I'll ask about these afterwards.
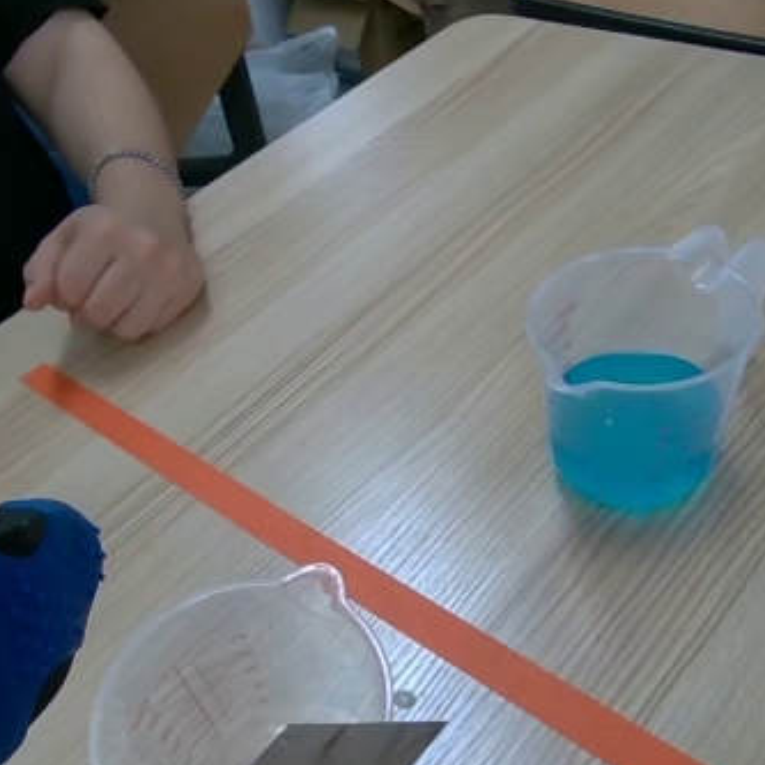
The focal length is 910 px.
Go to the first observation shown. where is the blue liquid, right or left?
right
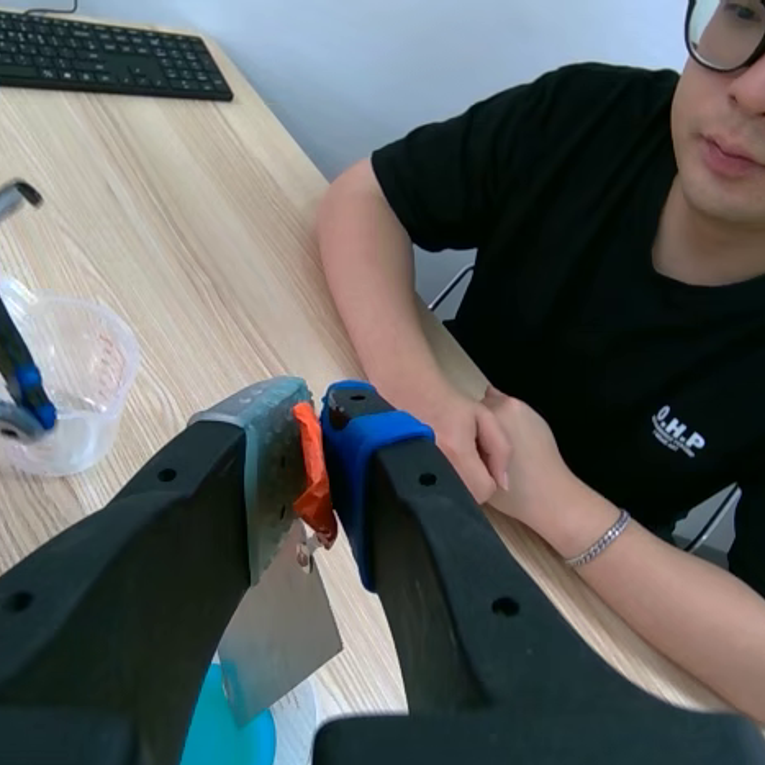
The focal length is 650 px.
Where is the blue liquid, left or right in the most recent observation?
left
